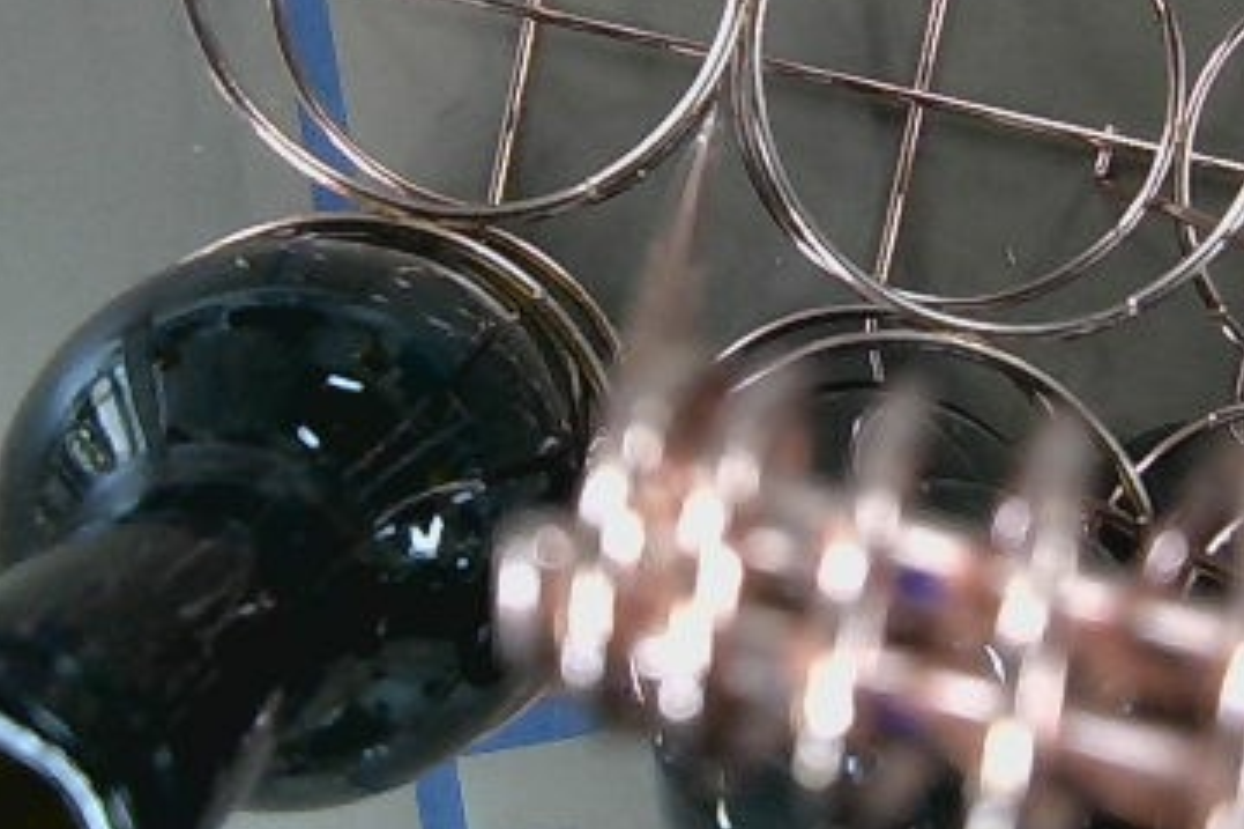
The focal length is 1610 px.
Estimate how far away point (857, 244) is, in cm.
36.2
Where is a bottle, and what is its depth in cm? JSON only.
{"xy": [261, 473], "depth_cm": 16.0}
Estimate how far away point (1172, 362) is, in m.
0.368
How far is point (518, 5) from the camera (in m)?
0.350
